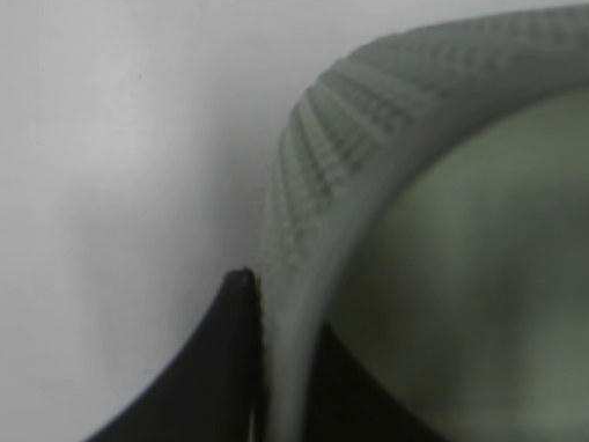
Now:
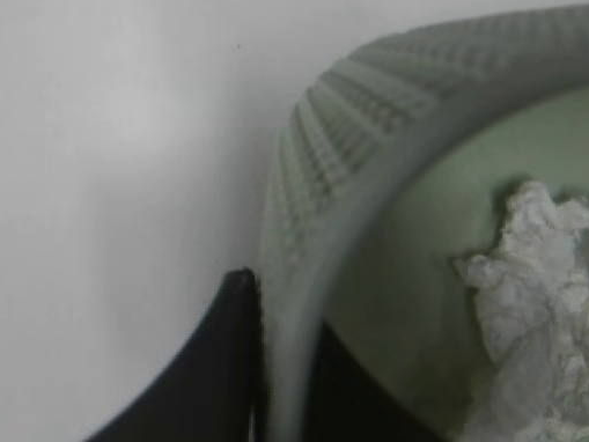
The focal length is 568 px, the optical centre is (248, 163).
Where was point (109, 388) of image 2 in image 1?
[26, 433]
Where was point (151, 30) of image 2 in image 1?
[48, 71]
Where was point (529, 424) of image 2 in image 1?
out of view
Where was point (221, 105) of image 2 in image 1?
[125, 142]
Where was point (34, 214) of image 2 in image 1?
out of view
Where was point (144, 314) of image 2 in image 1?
[58, 355]
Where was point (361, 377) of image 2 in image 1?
on the gripper
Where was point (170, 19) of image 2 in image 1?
[68, 59]
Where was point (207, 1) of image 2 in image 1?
[104, 41]
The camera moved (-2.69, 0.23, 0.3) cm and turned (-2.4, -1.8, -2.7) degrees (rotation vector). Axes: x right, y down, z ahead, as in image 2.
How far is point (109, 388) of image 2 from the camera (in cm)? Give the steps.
Match in image 1: (26, 433)
Lens distortion: small
With the camera's turn undone = (26, 433) rotated by (2.4, 1.8, 2.7) degrees = (39, 391)
Parallax in x = 39 - 109 = -70 px
Pixels from centre = 39 - 248 = -209 px
Depth = (focal length × move right - pixels from centre × move ahead) / parallax = (568 × (-2.69) - (-209) × 0.3) / (-70) = (-1527.92 - (-62.7)) / (-70) = -1465.22 / (-70) = 20.9 cm
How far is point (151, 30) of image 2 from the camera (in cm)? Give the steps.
Match in image 1: (48, 71)
Lens distortion: small
With the camera's turn undone = (48, 71) rotated by (2.4, 1.8, 2.7) degrees = (71, 39)
Parallax in x = 71 - 151 = -80 px
Pixels from centre = 71 - 248 = -177 px
Depth = (focal length × move right - pixels from centre × move ahead) / parallax = (568 × (-2.69) - (-177) × 0.3) / (-80) = (-1527.92 - (-53.1)) / (-80) = -1474.82 / (-80) = 18.4 cm
